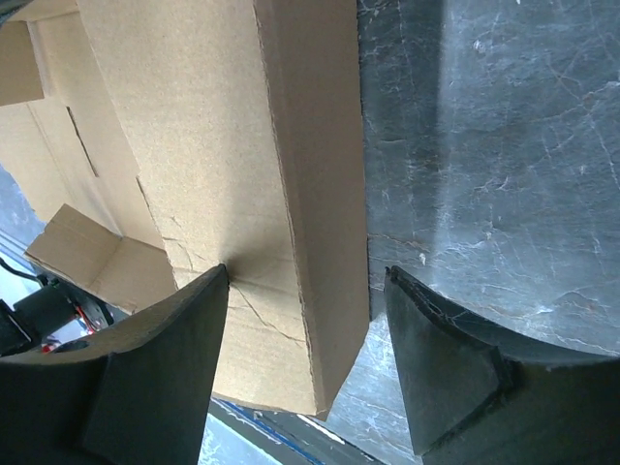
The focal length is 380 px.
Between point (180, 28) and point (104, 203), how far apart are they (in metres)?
0.282

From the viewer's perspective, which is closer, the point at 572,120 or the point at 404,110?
the point at 572,120

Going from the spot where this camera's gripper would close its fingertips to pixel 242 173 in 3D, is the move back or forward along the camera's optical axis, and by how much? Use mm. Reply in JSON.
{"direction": "back", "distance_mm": 26}

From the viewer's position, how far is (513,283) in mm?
159

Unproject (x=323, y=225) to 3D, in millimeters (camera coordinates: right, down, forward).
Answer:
(5, -3, 144)

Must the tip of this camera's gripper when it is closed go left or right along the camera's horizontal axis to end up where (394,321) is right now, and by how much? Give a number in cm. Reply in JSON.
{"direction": "right", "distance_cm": 3.2}

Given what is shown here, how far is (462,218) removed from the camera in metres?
0.158

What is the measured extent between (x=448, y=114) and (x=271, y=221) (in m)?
0.077

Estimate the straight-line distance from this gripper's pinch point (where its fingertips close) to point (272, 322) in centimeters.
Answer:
2.4

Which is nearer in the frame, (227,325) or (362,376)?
(227,325)

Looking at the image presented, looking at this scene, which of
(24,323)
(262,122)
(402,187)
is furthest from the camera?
(24,323)

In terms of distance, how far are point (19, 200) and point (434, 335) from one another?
0.575m

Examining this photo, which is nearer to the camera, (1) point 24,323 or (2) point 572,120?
(2) point 572,120

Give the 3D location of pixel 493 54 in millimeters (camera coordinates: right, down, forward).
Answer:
(60, -59, 123)

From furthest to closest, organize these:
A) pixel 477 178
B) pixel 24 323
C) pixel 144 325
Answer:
pixel 24 323, pixel 477 178, pixel 144 325

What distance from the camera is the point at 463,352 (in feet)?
0.246

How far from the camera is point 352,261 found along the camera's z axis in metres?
0.177

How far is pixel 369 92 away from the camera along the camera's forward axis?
0.153 metres

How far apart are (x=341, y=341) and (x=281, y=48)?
5.13 inches

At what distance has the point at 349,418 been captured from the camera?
290 millimetres

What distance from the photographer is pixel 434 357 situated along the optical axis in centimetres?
9.3

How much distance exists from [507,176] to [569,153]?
21 mm

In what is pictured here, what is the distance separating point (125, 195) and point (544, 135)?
0.972 ft

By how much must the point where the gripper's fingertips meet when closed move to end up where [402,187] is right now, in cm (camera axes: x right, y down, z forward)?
(4.3, -3.7, 1.7)

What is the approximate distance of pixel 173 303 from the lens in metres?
0.104

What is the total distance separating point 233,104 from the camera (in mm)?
112

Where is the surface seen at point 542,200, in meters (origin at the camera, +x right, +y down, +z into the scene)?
(0.085, -0.012, 0.137)
